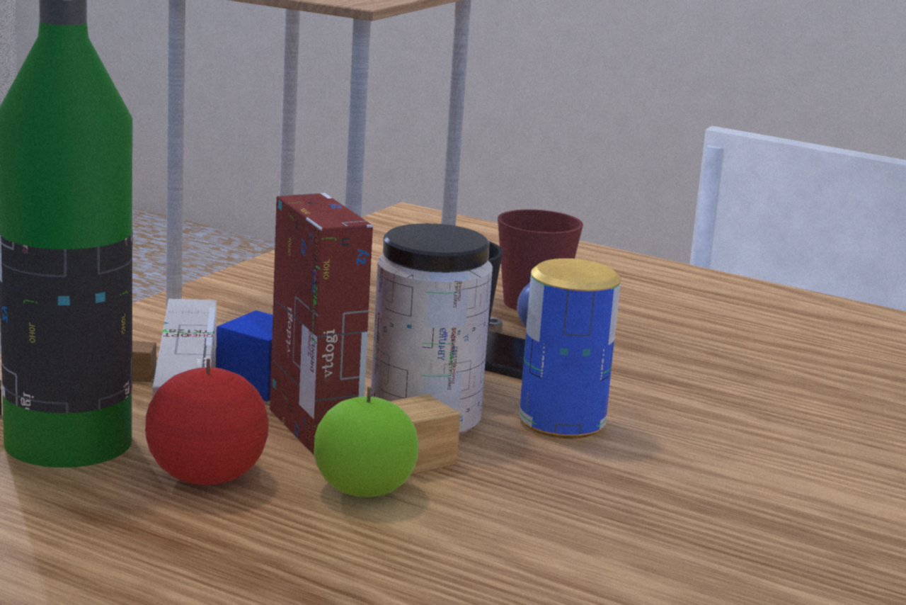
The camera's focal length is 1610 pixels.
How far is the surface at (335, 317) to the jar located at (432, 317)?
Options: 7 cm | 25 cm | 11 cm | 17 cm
7 cm

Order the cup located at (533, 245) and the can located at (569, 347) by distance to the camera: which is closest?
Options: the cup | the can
the can

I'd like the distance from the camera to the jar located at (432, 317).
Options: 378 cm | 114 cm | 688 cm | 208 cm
114 cm

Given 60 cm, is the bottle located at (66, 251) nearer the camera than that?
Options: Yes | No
No

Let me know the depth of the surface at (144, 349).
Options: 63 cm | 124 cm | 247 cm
124 cm

